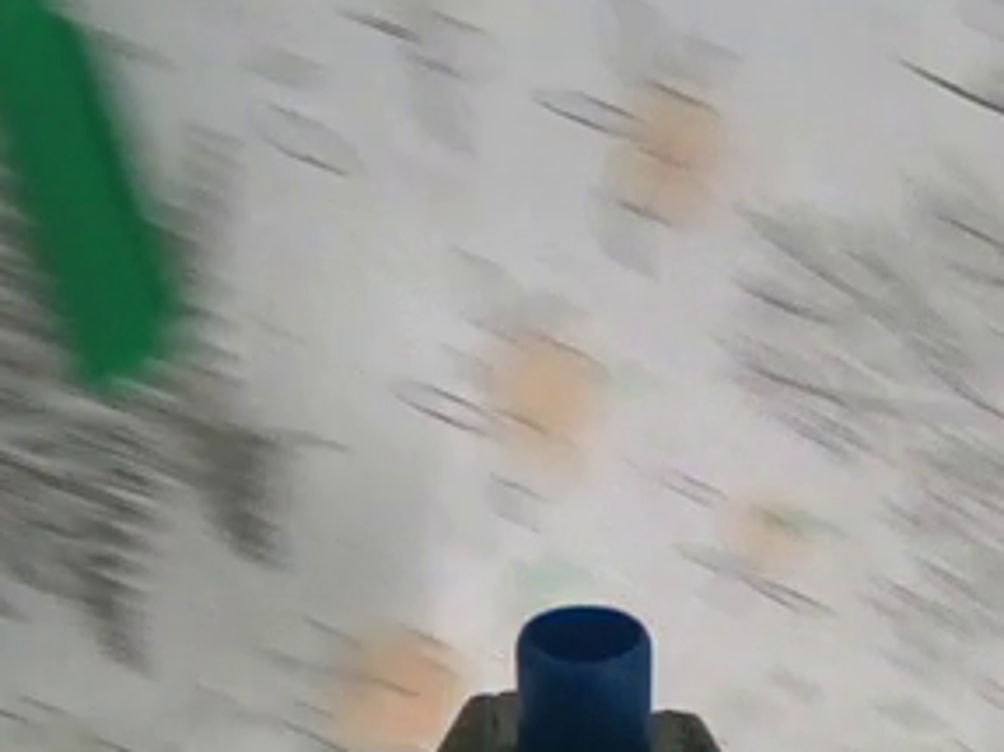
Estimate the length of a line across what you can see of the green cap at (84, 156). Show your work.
Physical size ≈ 1.2 cm
Edges: (10, 184), (125, 142)
Size in pixels = √((125 − 10)² + (184 − 142)²) = 122 px
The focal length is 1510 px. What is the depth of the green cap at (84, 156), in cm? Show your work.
Depth = focal length × physical size / size in pixels = 1510 × 1.2 / 122 = 14.9 cm
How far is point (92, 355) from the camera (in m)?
0.154
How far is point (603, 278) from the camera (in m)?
0.191
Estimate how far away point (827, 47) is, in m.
0.200
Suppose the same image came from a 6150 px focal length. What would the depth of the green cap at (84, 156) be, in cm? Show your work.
Depth = focal length × physical size / size in pixels = 6150 × 1.2 / 122 = 60.5 cm
